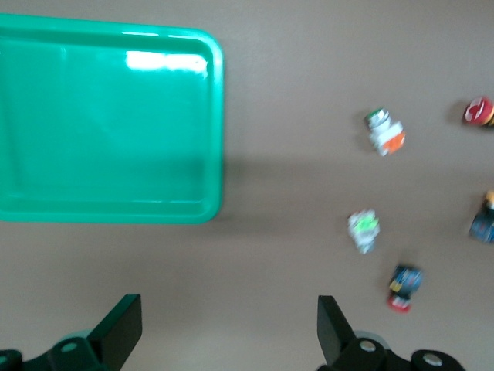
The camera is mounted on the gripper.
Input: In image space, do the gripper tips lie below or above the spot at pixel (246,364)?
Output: Above.
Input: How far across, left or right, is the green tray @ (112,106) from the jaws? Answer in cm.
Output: left 18.1
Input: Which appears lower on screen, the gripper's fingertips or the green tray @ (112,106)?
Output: The gripper's fingertips.
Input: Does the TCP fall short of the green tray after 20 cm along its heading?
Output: Yes.
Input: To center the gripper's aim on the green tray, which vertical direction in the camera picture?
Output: up
